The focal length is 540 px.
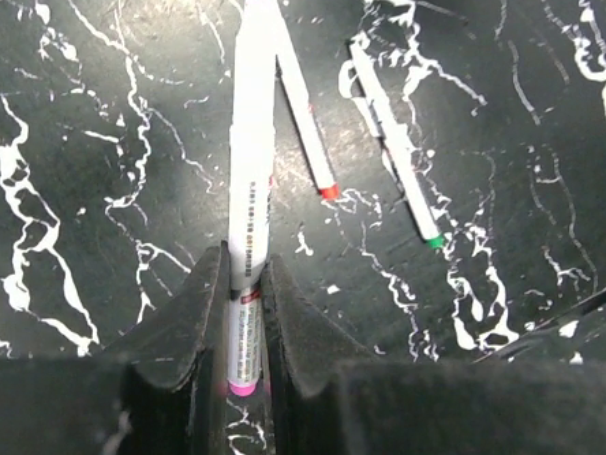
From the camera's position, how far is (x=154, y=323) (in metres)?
0.092

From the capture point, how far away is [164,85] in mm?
268

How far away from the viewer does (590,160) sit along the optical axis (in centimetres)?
34.9

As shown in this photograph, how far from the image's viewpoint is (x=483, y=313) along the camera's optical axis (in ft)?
1.183

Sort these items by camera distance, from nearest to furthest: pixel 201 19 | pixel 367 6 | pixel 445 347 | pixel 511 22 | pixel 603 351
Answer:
pixel 201 19 < pixel 367 6 < pixel 511 22 < pixel 445 347 < pixel 603 351

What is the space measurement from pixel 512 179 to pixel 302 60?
151 mm

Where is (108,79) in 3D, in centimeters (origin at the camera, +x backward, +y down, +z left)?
(-26.0, -7.5, 9.9)

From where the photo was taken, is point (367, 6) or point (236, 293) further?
point (367, 6)

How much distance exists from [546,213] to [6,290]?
324mm

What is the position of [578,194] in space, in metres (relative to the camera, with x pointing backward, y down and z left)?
(-0.354, -0.021, -0.173)

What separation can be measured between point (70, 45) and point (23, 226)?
97mm

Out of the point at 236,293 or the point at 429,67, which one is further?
the point at 429,67

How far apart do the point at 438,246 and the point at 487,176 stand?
52mm

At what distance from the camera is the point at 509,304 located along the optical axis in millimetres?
364

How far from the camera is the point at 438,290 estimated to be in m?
0.347

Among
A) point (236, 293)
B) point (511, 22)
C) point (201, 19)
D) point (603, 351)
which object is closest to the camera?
point (236, 293)

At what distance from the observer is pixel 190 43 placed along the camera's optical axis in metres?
0.266

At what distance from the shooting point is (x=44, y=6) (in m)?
0.243

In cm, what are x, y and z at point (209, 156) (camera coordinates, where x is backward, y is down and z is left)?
(-28.5, -3.8, 5.1)

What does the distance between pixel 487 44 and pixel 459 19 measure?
0.023 meters

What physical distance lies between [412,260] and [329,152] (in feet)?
0.287

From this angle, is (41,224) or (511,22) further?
(511,22)

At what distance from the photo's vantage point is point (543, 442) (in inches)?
1.30
